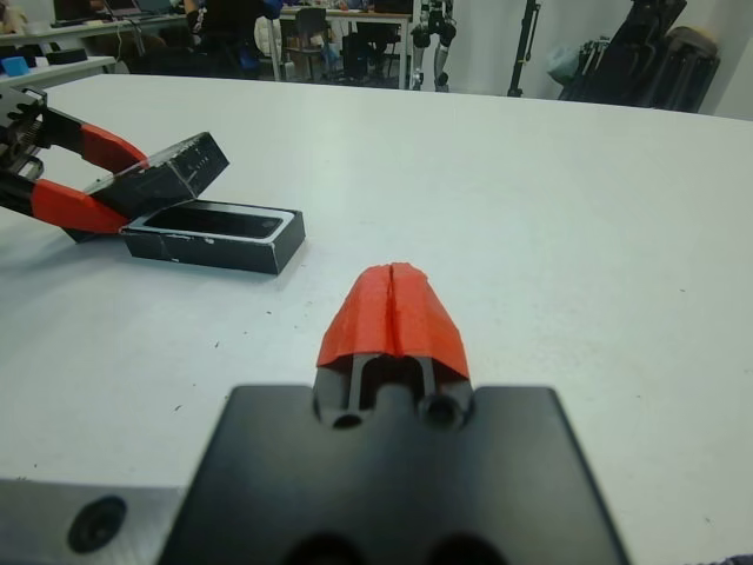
estimated depth of the lid at 166,173 - 0.221 metres
the box at 213,250 size along longest axis - 0.107 metres
spatial distance the box at 213,250 to the lid at 166,173 - 0.058 metres
